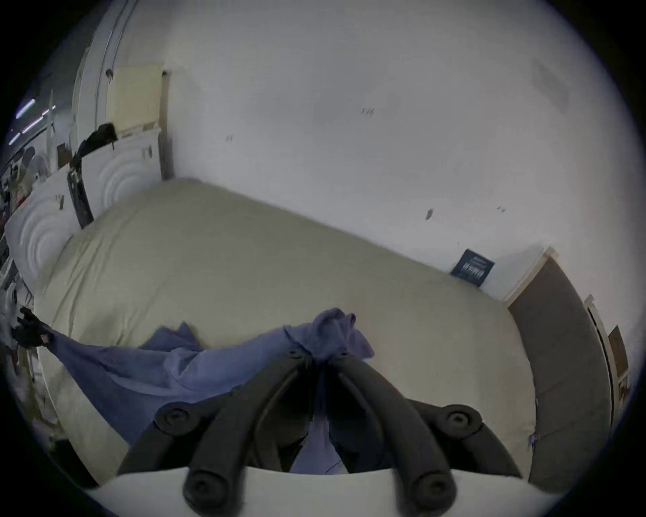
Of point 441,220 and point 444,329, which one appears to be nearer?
point 444,329

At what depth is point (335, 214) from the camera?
793 millimetres

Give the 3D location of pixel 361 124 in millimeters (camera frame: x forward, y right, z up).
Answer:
(557, 134, 472)

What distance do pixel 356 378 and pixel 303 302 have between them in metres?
0.394

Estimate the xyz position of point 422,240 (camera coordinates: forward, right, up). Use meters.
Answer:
(0.712, 0.405, 0.075)

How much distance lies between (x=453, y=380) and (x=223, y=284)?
2.028ft

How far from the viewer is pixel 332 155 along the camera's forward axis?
2.159ft

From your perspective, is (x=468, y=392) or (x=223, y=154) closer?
(x=468, y=392)

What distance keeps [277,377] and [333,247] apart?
60.1 centimetres

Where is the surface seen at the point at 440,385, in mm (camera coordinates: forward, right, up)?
(319, 268, -288)

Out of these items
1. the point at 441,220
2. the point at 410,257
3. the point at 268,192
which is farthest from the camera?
the point at 268,192

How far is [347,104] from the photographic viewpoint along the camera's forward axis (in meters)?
0.529

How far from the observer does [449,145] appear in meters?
0.484

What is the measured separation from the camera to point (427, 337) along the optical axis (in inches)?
16.75

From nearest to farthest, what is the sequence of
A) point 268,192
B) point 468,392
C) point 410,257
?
point 468,392 < point 410,257 < point 268,192

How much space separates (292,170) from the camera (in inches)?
29.38

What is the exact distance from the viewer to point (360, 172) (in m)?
0.659

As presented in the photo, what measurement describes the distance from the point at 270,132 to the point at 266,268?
1.936 ft

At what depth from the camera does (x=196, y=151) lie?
849 mm

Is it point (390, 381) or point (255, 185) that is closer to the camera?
point (390, 381)

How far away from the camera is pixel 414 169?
22.88 inches

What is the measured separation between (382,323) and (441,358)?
0.186m

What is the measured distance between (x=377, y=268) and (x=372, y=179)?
1.082 feet
